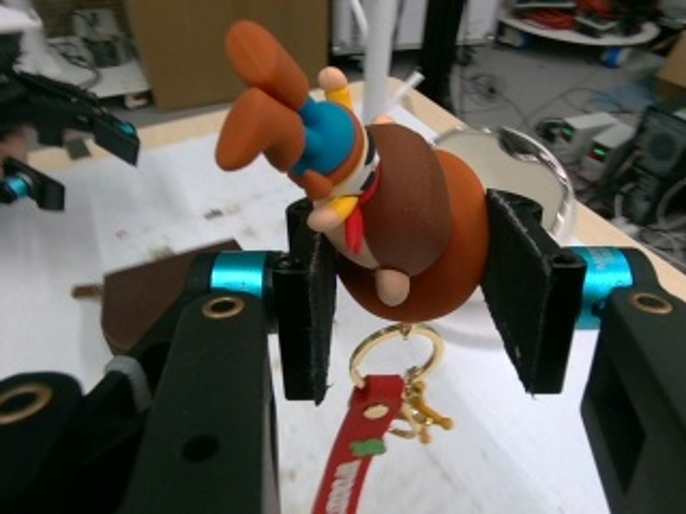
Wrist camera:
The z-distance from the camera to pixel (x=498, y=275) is 0.101 m.
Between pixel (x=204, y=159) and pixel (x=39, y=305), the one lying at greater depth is pixel (x=204, y=159).
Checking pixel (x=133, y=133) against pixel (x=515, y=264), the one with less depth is pixel (x=515, y=264).
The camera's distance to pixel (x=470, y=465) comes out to 0.272 m.
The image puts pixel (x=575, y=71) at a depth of 2.370 m.
